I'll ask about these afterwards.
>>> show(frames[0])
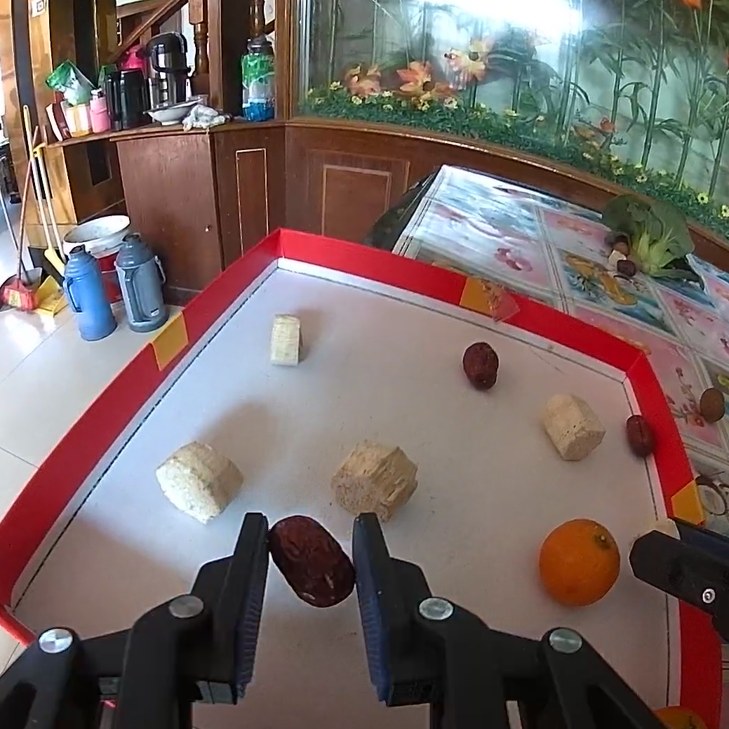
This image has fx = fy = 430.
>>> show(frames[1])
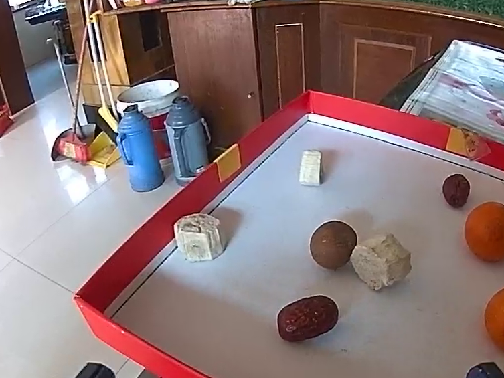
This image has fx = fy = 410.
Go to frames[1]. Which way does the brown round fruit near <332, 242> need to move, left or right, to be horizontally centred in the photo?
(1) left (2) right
1
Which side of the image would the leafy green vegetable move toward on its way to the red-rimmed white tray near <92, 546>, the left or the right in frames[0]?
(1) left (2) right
1
